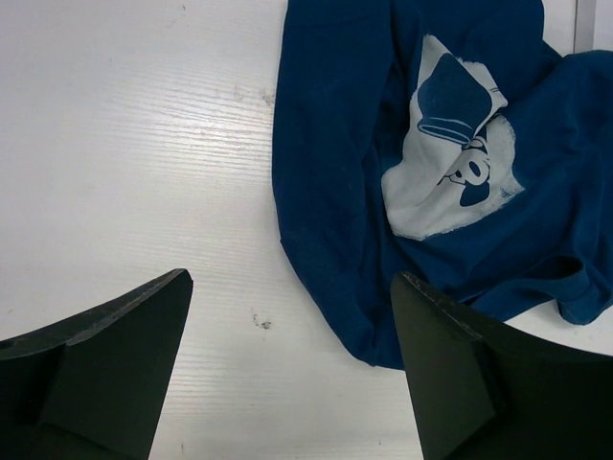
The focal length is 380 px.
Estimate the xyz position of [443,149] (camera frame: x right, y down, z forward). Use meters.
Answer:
(0.104, -0.064, 0.275)

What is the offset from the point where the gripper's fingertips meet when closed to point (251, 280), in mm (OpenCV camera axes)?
(-36, 19, 158)

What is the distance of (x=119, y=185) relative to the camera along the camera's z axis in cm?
29.5

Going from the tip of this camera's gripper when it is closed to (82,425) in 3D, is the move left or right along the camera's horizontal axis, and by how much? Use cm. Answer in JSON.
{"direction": "left", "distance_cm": 4.1}

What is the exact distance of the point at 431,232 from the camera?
29.5 cm

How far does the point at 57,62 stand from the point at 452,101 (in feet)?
1.007

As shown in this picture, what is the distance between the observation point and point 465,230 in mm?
305

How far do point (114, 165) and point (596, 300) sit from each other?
1.338 feet

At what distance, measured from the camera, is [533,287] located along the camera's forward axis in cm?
30.1

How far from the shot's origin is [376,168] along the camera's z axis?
0.300 meters

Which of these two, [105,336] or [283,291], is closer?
[105,336]

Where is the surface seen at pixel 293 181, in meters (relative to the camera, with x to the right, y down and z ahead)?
(-0.007, -0.043, 0.294)

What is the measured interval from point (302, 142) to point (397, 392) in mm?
226

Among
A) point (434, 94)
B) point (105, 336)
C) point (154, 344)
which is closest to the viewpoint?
point (105, 336)

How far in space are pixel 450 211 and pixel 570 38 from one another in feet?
0.739

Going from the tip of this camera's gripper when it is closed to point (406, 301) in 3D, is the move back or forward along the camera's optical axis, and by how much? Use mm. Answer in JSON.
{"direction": "back", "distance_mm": 22}

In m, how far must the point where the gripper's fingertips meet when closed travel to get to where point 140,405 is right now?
0.068

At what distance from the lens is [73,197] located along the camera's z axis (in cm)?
29.0

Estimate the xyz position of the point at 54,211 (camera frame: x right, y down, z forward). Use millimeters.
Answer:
(-193, -19, 288)

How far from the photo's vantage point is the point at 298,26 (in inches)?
11.90

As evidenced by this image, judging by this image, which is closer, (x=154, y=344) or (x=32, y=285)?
(x=154, y=344)

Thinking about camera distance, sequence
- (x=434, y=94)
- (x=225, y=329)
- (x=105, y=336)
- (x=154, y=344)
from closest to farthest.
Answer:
(x=105, y=336) → (x=154, y=344) → (x=434, y=94) → (x=225, y=329)

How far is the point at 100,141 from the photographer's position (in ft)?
0.963

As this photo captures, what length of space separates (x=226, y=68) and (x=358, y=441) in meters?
0.332

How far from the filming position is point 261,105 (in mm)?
311

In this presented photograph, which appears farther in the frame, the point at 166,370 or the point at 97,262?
the point at 97,262

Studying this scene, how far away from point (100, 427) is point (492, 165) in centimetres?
30.1
